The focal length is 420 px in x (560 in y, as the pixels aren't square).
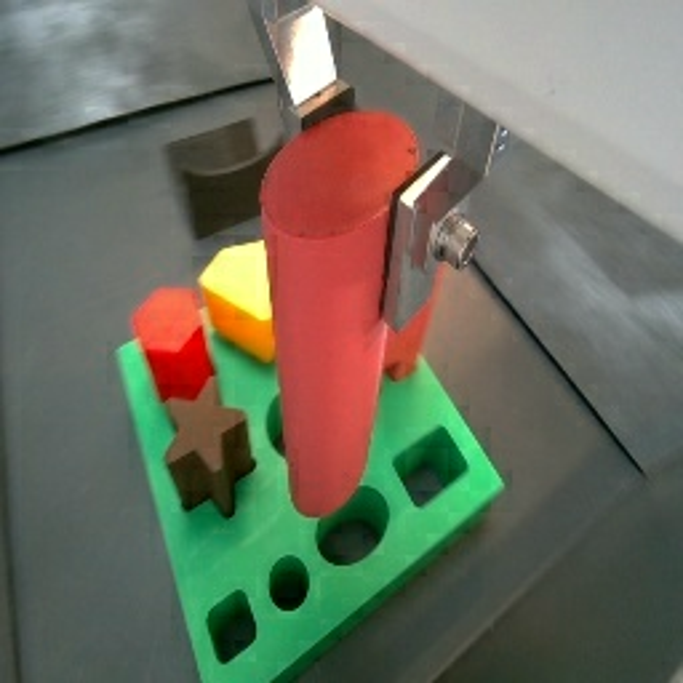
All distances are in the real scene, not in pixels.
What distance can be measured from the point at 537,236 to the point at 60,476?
1.647 ft

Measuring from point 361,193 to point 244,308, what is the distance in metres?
0.21

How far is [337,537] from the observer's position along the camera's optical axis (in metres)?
0.33

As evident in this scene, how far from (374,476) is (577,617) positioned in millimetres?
142

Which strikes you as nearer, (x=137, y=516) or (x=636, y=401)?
(x=137, y=516)

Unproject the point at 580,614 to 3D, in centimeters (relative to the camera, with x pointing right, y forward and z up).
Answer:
(15.0, 25.2, -12.3)

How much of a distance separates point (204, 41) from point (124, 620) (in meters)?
0.60

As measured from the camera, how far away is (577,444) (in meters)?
0.39

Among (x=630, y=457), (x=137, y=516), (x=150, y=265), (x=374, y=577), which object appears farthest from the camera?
(x=150, y=265)

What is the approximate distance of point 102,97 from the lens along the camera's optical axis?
579 millimetres

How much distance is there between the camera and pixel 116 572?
0.32 metres

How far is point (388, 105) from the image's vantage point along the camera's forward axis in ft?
1.99

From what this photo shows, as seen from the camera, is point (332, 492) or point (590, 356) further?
point (590, 356)

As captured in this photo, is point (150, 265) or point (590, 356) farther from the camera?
point (150, 265)

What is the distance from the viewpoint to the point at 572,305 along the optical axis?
0.43 meters

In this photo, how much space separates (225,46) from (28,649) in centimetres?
61.9

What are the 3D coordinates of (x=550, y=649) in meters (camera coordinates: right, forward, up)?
(0.127, 0.241, -0.133)

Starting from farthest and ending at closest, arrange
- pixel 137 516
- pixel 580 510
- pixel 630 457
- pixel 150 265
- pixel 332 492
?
pixel 150 265 → pixel 630 457 → pixel 580 510 → pixel 137 516 → pixel 332 492

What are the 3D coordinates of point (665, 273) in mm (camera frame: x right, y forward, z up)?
(316, 394, 51)

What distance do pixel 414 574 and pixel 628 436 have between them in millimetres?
235

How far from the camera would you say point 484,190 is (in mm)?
505

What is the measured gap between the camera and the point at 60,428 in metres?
0.37

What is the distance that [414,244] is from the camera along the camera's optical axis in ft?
0.38
